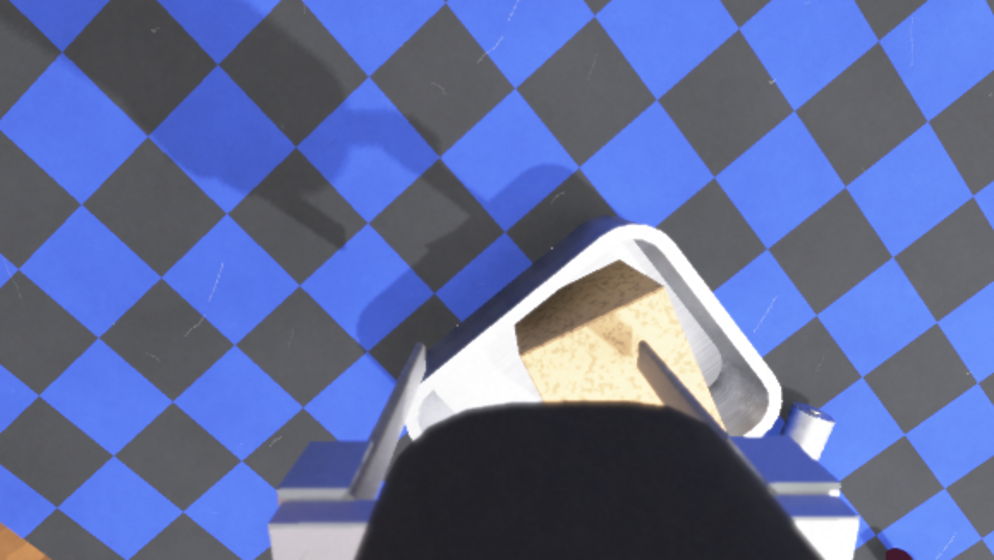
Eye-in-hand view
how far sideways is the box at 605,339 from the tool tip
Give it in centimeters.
Estimate: 3 centimeters right.
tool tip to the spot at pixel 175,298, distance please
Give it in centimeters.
That's about 18 centimeters.
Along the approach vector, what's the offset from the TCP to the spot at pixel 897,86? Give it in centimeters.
Estimated 6 centimeters.
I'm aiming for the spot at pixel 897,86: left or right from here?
Confirmed: right.
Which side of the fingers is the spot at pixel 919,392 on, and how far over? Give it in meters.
From here, 0.21 meters right.
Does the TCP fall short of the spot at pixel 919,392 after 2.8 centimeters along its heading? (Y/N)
Y
